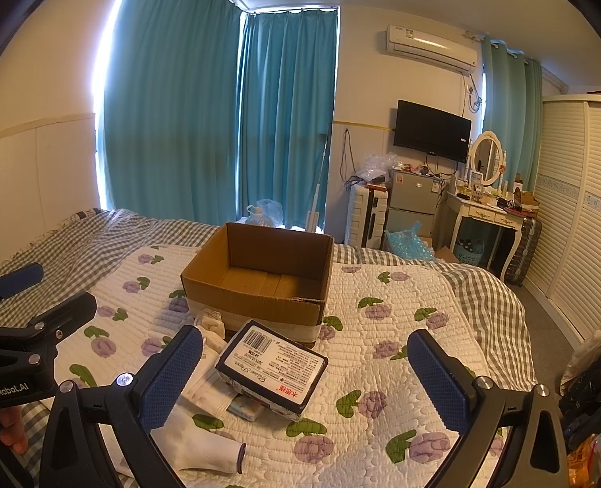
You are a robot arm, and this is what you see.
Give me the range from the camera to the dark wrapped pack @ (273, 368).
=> 25.2 cm
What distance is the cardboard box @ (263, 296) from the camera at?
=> 31.9 cm
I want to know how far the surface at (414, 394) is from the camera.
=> 24.5 cm
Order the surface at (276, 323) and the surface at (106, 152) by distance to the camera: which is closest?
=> The surface at (276, 323)
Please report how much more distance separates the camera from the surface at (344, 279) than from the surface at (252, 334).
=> 24.8 cm
